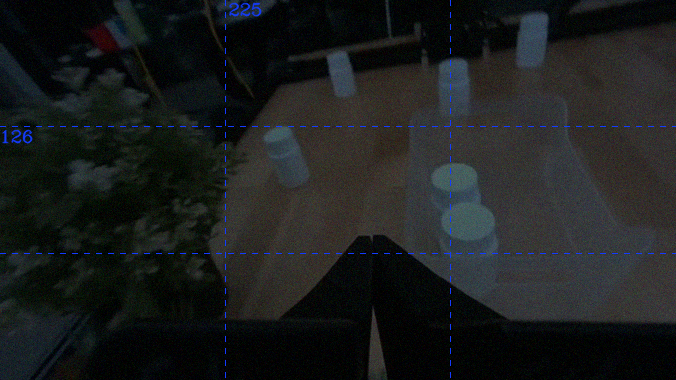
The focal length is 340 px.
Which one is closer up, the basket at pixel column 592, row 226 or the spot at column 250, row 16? the basket at pixel column 592, row 226
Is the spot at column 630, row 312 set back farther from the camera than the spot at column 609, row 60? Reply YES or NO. NO
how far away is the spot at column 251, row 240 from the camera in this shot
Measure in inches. 15.5 inches
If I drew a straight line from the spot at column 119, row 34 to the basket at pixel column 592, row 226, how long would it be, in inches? 104.5 inches
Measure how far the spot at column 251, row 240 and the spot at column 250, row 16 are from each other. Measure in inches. 76.2 inches
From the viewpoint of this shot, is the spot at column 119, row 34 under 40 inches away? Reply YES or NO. NO
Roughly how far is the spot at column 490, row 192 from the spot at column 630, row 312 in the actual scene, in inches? 6.1 inches
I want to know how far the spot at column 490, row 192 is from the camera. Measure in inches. 14.1 inches
